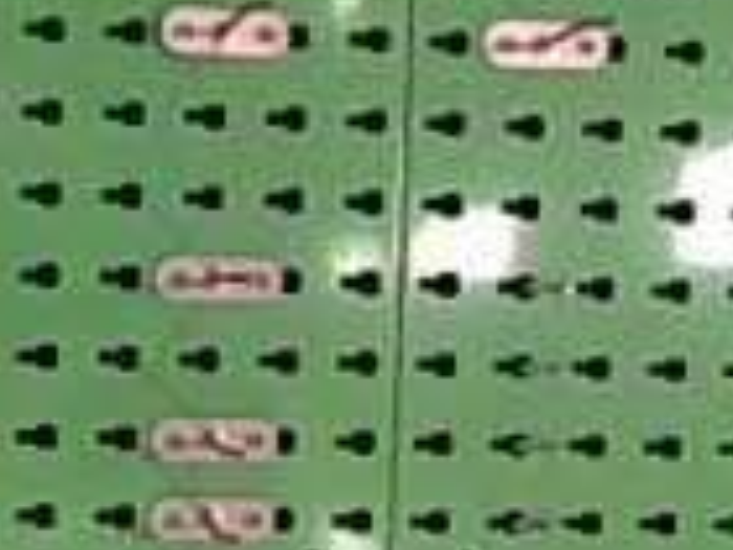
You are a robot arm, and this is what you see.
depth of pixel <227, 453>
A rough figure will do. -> I'd estimate 69 cm.
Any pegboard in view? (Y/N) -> Y
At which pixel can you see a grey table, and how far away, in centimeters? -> This image doesn't seem to have a grey table in it.
